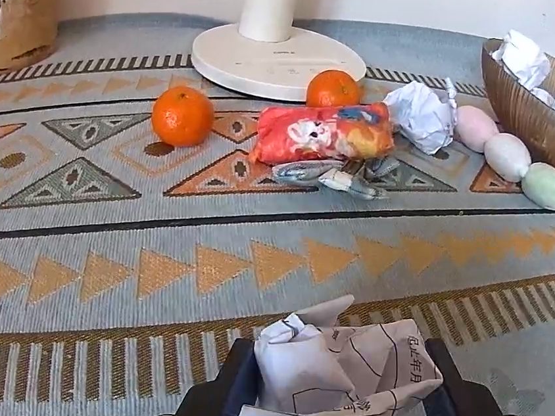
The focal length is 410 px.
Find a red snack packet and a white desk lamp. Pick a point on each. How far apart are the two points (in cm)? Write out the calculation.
Red snack packet: at (356, 130), depth ≈ 21.9 cm
White desk lamp: at (268, 58), depth ≈ 31.1 cm
Offset in the image plane ≈ 11.5 cm
Depth offset = 31.1 − 21.9 = 9.2 cm
Distance = √(offset in the image plane² + depth offset²) = √(11.5² + 9.2²) = 14.7 cm
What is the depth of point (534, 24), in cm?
47.6
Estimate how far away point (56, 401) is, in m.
0.115
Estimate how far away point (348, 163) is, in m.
0.227
